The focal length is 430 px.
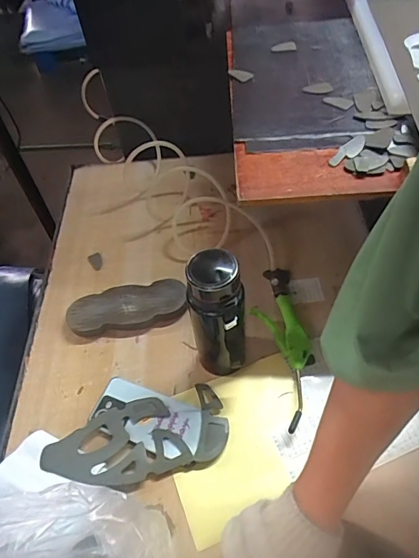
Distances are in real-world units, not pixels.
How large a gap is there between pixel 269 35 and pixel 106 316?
575 millimetres

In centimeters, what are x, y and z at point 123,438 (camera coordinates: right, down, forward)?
(-12.1, 22.5, 60.9)

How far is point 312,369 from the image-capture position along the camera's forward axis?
2.176ft

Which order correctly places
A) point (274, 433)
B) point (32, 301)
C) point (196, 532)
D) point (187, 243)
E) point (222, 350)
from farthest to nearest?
point (32, 301), point (187, 243), point (222, 350), point (274, 433), point (196, 532)

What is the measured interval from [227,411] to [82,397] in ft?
0.73

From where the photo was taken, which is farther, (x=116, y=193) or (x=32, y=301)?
(x=32, y=301)

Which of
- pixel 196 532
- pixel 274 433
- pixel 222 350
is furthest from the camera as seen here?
pixel 222 350

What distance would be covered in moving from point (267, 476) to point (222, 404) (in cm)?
11.6

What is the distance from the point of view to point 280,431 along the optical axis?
609 millimetres

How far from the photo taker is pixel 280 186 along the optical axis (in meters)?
0.54

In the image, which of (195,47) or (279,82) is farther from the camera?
(195,47)

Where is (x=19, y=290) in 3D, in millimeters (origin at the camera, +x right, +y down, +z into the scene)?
(-478, 29, 1092)

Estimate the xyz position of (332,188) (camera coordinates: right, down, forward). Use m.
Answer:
(0.149, -0.109, 0.525)

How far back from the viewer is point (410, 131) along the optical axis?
56.6 centimetres

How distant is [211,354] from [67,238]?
0.40 m

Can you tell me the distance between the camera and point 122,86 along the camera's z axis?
35.11 inches

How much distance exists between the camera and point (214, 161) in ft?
3.29

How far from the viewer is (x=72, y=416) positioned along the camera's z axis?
2.118 ft

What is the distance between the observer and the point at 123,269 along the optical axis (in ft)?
2.68

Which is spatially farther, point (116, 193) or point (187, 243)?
point (116, 193)

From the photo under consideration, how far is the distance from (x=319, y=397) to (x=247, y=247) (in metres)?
0.31

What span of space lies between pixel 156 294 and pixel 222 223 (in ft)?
0.71

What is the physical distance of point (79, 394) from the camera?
0.67 meters
